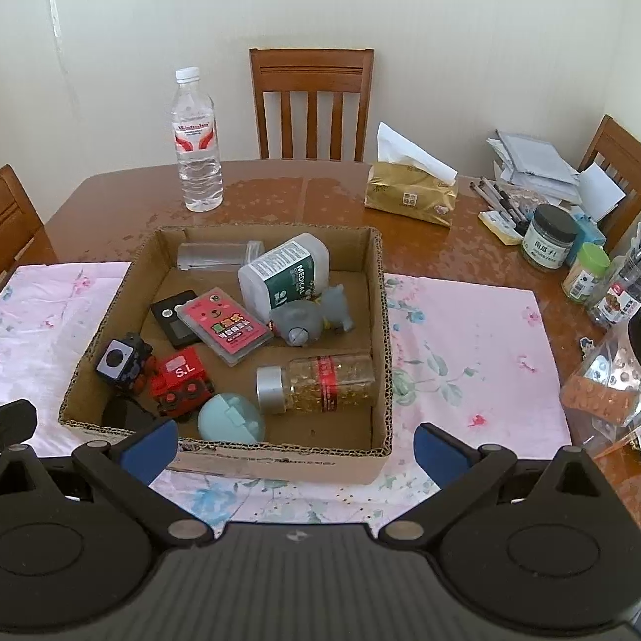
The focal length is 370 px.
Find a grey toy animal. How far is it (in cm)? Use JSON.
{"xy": [299, 321], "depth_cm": 31.5}
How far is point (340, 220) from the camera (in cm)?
49.9
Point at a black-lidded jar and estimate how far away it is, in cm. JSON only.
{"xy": [549, 239], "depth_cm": 39.8}
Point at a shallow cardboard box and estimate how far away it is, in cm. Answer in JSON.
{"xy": [332, 432], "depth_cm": 30.0}
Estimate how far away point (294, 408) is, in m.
0.285
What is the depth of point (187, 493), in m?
0.282
